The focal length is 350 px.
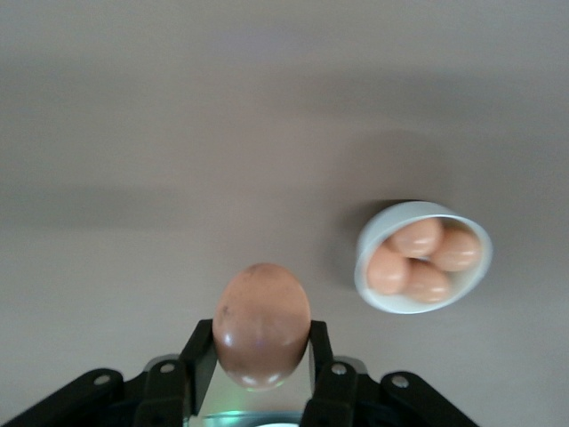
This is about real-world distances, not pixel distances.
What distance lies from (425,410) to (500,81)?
0.919ft

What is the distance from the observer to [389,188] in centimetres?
32.4

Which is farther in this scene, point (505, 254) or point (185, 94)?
point (505, 254)

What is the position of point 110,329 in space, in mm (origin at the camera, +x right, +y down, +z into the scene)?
(-209, 136, 405)

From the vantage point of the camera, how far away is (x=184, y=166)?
0.995 ft

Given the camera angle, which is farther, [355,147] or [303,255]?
[303,255]

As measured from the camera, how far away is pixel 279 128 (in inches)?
11.39

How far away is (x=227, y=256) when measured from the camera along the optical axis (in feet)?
1.170

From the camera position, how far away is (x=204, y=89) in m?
0.270

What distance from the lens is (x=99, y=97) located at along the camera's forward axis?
269mm

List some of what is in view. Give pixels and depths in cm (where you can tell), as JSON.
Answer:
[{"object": "egg", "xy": [262, 325], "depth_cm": 13.5}, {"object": "bowl", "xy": [424, 258]}]

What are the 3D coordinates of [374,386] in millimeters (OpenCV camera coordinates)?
(29, 57, 113)

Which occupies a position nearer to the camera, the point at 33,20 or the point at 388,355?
the point at 33,20

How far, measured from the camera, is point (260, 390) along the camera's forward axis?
0.456 ft

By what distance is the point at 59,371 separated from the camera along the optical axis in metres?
0.441

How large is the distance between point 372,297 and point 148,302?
0.244 meters

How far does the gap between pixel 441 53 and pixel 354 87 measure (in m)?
0.071

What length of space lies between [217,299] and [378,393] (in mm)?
301
